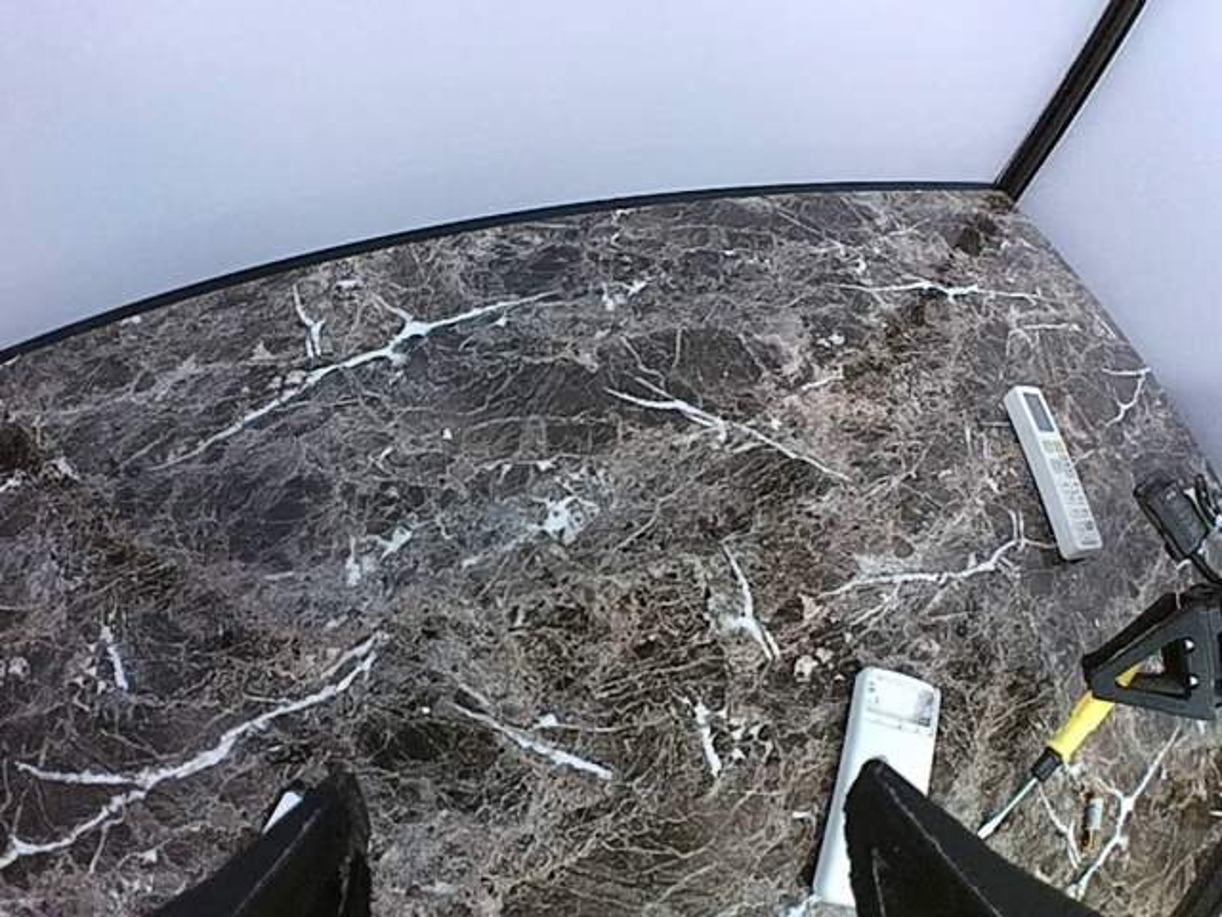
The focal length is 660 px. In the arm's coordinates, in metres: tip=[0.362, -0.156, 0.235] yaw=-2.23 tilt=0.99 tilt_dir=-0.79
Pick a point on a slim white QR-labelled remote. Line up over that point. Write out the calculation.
Slim white QR-labelled remote: pixel (892, 711)
Where the gripper would land: (523, 820)
Gap right in the image ≈ 0.198 m
Gap up in the image ≈ 0.047 m
Image right, in the arm's axes = (cos(yaw), sin(yaw)) = (cos(-2.23), sin(-2.23)) = (-0.612, -0.790)
Image up, in the arm's axes = (-sin(yaw), cos(yaw)) = (0.790, -0.612)
Move = gap right * image right + gap up * image up = 0.198 * (-0.612, -0.790) + 0.047 * (0.790, -0.612) = (-0.084, -0.185) m
Goal = tip + move = (0.362, -0.156) + (-0.084, -0.185) = (0.278, -0.341) m
Distance to move = sqrt((-0.084)^2 + (-0.185)^2) = 0.203 m
Lined up already (within 0.02 m)? 0.203 >= 0.02, so no
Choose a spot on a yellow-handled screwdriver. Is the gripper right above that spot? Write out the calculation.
Yellow-handled screwdriver: pixel (1093, 711)
Where the gripper would land: (523, 820)
Gap right in the image ≈ 0.328 m
Gap up in the image ≈ 0.023 m
Image right, in the arm's axes = (cos(yaw), sin(yaw)) = (cos(-2.23), sin(-2.23)) = (-0.612, -0.790)
Image up, in the arm's axes = (-sin(yaw), cos(yaw)) = (0.790, -0.612)
Move = gap right * image right + gap up * image up = 0.328 * (-0.612, -0.790) + 0.023 * (0.790, -0.612) = (-0.183, -0.273) m
Goal = tip + move = (0.362, -0.156) + (-0.183, -0.273) = (0.179, -0.429) m
Distance to move = sqrt((-0.183)^2 + (-0.273)^2) = 0.329 m
Lined up (within 0.02 m)? 0.329 >= 0.02, so no
